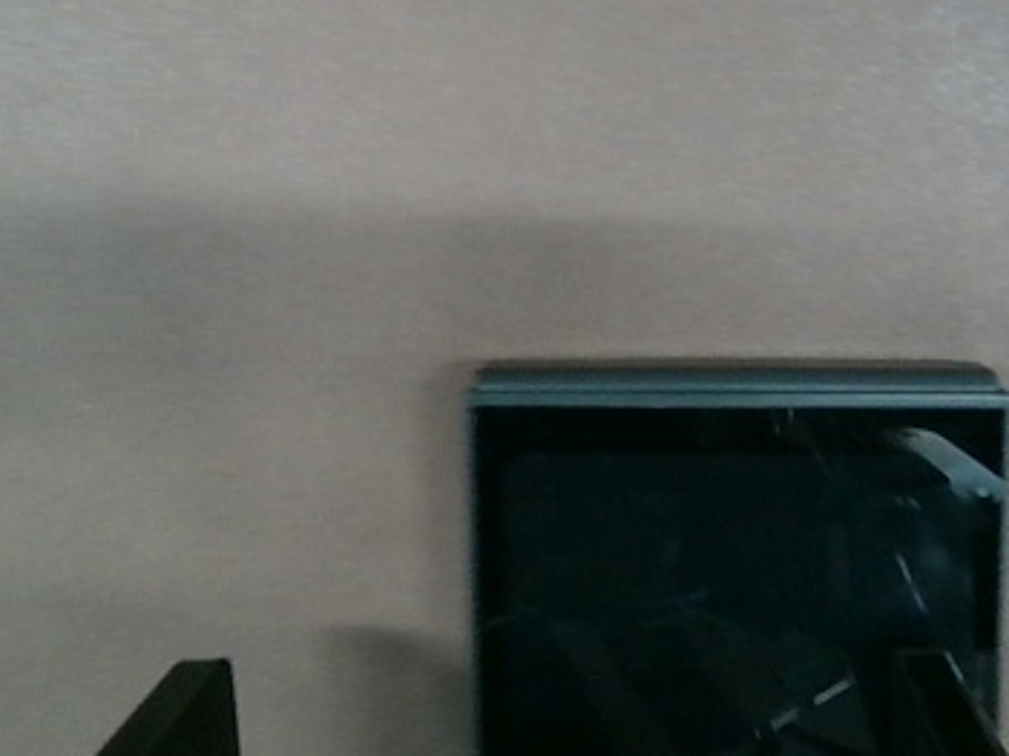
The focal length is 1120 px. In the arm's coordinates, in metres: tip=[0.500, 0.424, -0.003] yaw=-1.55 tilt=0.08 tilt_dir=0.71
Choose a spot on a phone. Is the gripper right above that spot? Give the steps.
Phone: pixel (734, 656)
Spot straight below the gripper: (566, 676)
Error right in the image: about 0.024 m
Error up in the image: about 0.009 m
Image right, in the arm's axes = (cos(yaw), sin(yaw)) = (cos(-1.55), sin(-1.55)) = (0.021, -1.000)
Image up, in the arm's axes = (-sin(yaw), cos(yaw)) = (1.000, 0.021)
Move = error right * image right + error up * image up = 0.024 * (0.021, -1.000) + 0.009 * (1.000, 0.021) = (0.010, -0.024) m
Target = tip + move = (0.500, 0.424) + (0.010, -0.024) = (0.510, 0.400) m
Distance to move = sqrt(0.010^2 + (-0.024)^2) = 0.026 m
Lined up (within 0.02 m)? 0.026 >= 0.02, so no
